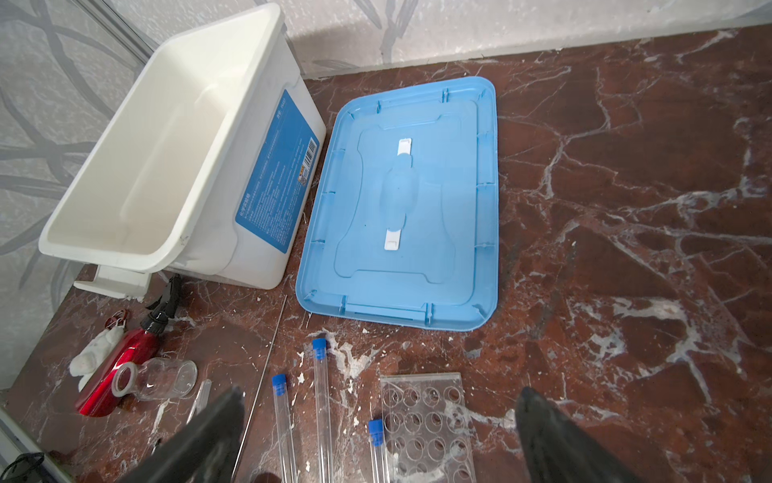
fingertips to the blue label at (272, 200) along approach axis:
0.276 metres.
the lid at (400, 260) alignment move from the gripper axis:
Right by 0.034 metres, then down by 0.082 metres.
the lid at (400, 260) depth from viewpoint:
0.336 metres.
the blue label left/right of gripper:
Left.
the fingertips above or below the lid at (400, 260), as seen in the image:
Below.
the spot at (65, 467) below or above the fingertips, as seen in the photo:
Below.
